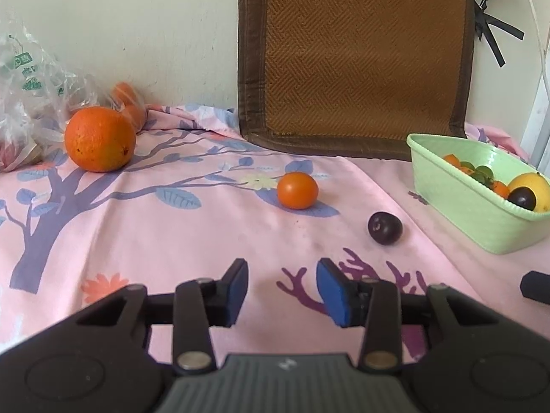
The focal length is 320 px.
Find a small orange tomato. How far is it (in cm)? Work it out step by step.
Pixel: (296, 188)
Edge pixels: (276, 191), (318, 191)
Apparent size = 318 - 276 = 42 px
True size ≈ 3.3 cm
Distance = focal length · true size / apparent size = 320 · 3.3 / 42 = 25.1 cm
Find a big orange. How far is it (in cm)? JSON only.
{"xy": [99, 135], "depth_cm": 23.9}
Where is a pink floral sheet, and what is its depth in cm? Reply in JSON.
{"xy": [37, 242], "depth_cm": 16.6}
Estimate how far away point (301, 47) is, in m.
0.402
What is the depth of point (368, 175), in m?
0.338
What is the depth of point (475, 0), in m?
0.403
